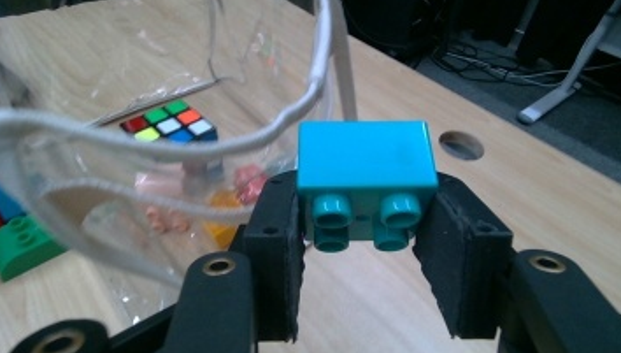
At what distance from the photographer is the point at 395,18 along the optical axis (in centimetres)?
163.9

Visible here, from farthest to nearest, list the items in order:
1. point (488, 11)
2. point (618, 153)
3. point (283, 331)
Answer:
1. point (488, 11)
2. point (618, 153)
3. point (283, 331)

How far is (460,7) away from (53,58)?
148.8cm

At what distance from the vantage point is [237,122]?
0.409 meters

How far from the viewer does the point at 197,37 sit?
0.536 m

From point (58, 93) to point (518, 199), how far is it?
491 mm

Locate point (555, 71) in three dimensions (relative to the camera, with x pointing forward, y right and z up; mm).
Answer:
(1783, 1190, 512)

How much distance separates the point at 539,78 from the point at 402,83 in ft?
5.471

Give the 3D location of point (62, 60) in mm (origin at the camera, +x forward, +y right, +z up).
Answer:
(471, -298, 139)

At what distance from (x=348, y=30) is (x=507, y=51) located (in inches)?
35.91

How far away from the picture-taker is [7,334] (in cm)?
24.8

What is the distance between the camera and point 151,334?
0.064 m

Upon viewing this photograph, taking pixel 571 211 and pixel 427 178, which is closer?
pixel 427 178

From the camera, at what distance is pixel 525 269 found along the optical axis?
0.061 metres

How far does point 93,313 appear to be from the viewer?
0.853 feet

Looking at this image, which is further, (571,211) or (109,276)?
(571,211)

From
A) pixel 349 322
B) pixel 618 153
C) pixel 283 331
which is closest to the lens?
pixel 283 331

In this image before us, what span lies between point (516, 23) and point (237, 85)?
204.1 cm

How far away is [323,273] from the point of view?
0.291m

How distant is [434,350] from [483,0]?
7.144ft

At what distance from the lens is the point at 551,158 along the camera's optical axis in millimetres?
407

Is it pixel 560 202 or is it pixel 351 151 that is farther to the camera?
pixel 560 202

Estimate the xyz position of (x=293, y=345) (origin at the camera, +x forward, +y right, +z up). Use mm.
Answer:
(253, -11, -111)
